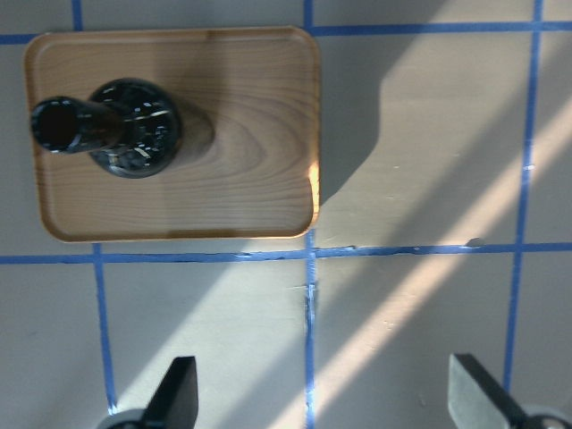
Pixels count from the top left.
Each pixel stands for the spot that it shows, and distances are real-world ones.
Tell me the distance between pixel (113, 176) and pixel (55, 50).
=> 14.3 centimeters.
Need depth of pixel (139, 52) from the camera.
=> 43.5 centimeters.
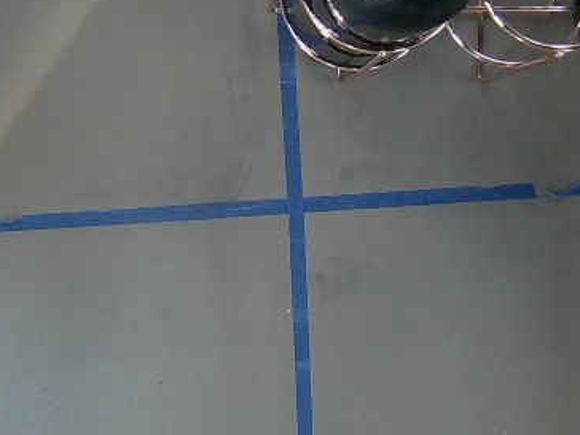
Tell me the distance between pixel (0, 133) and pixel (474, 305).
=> 32.1 centimeters.
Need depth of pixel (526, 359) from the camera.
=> 49.3 centimeters.
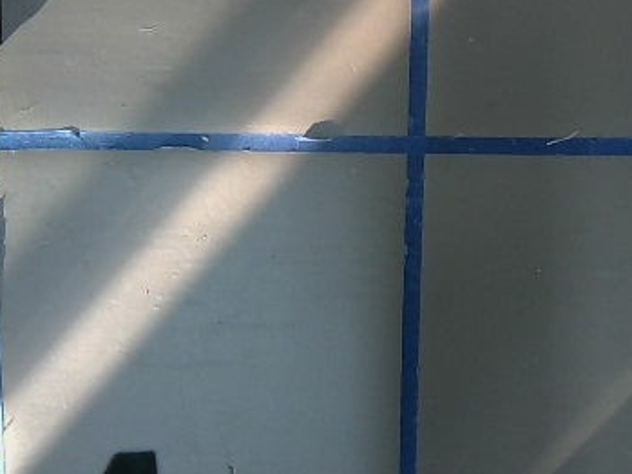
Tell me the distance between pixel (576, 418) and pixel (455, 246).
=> 12.6 centimeters.
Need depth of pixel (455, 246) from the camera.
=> 47.5 centimeters.
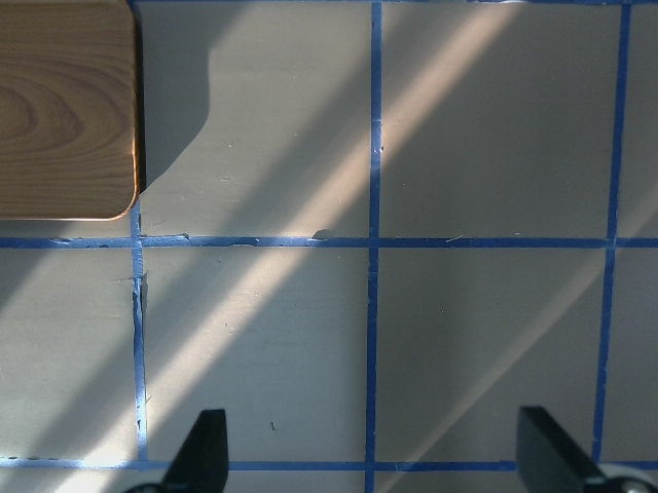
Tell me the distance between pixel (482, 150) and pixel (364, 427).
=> 31.0 centimeters.
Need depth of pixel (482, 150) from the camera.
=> 47.3 centimeters.
